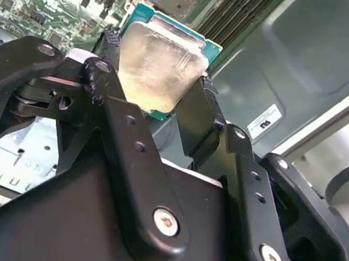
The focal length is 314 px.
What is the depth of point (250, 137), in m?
0.255
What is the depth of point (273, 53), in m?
0.281
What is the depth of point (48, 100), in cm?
10.3
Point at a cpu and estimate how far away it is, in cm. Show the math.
Pixel: (160, 70)
Edge pixels: (119, 42), (192, 84)
Span in pixels = √((192 − 119)² + (84 − 42)²) = 84 px
Real span ≈ 4.1 cm
Distance from the camera = focal length × real span ÷ span in pixels = 314 × 4.1 ÷ 84 = 15.3 cm
